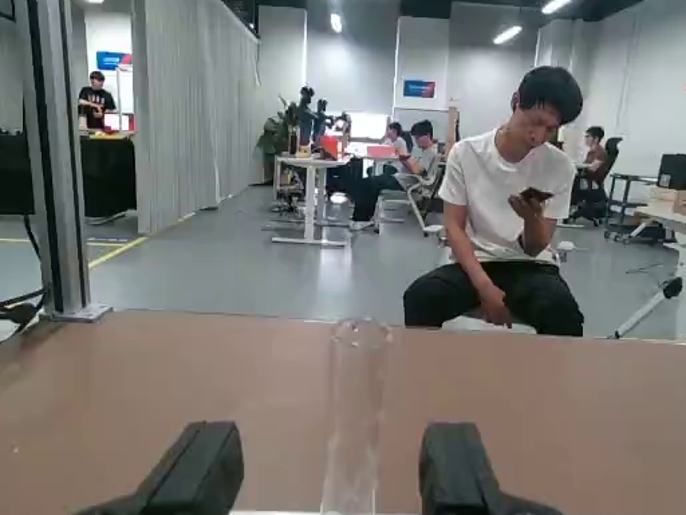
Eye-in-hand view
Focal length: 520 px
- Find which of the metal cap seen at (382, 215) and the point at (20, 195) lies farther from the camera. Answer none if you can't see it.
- none
